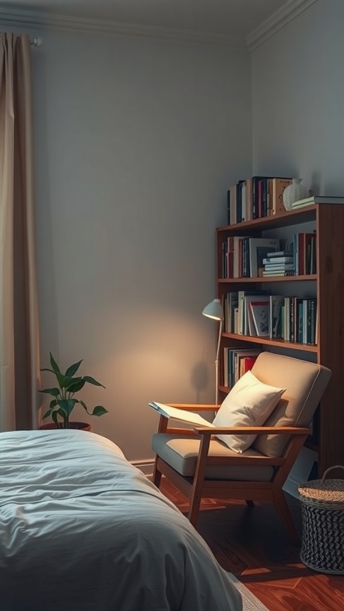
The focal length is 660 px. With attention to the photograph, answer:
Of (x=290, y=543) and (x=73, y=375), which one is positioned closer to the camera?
(x=290, y=543)

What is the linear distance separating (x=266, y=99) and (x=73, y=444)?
2.81 meters

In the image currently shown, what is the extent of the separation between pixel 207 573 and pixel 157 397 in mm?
2563

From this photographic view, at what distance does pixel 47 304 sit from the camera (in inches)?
162

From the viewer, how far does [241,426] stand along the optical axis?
3.26 metres

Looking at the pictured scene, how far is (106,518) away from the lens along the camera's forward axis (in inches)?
71.1

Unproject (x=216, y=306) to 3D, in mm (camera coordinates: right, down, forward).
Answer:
(272, 5, 4000)

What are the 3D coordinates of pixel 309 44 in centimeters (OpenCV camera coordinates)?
(80, -153, 383)

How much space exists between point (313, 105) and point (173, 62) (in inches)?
43.0

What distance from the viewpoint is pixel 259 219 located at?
3.83 m

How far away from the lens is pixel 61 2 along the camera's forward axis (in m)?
3.87

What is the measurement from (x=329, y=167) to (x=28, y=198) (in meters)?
1.76

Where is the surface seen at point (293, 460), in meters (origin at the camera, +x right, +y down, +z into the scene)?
(0.58, 0.74, 3.14)

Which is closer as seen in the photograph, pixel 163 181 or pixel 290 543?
pixel 290 543

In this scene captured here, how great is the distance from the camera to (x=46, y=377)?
4.12 m

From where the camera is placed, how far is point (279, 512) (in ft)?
10.3

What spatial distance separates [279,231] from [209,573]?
2.73m

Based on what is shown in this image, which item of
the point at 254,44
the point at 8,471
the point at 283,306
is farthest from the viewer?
the point at 254,44

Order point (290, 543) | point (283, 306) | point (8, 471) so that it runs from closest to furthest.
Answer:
point (8, 471) < point (290, 543) < point (283, 306)

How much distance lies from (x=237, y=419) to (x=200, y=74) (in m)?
2.41

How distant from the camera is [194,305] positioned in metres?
4.44

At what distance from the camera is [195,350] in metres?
4.43

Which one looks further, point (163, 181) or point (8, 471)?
point (163, 181)
